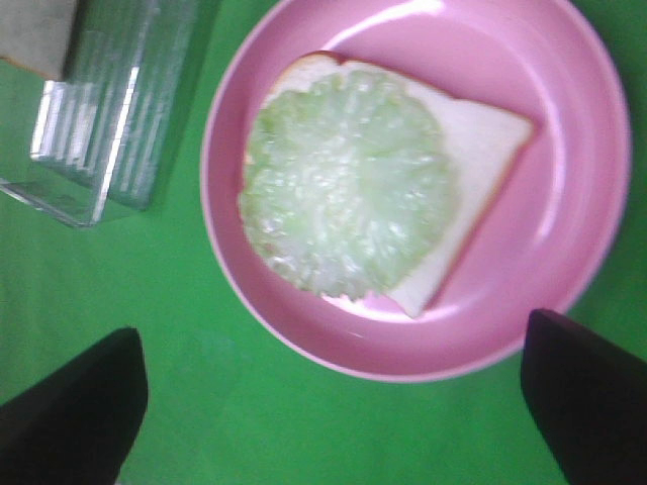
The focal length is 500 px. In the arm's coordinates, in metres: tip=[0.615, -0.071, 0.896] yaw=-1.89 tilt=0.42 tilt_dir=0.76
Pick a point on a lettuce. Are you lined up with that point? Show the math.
Lettuce: at (350, 197)
Going straight down, the gripper lands at: (417, 246)
Offset right in the image ≈ -0.036 m
Offset up in the image ≈ 0.022 m
Image right, in the arm's axes = (cos(yaw), sin(yaw)) = (cos(-1.89), sin(-1.89)) = (-0.314, -0.949)
Image up, in the arm's axes = (-sin(yaw), cos(yaw)) = (0.949, -0.314)
Move = offset right × image right + offset up × image up = -0.036 × (-0.314, -0.949) + 0.022 × (0.949, -0.314) = (0.032, 0.027) m
Target = tip + move = (0.615, -0.071) + (0.032, 0.027) = (0.647, -0.044) m
Length of the move = √(0.032² + 0.027²) = 0.042 m
Lined up (within 0.02 m)? 0.042 ≥ 0.02, so no
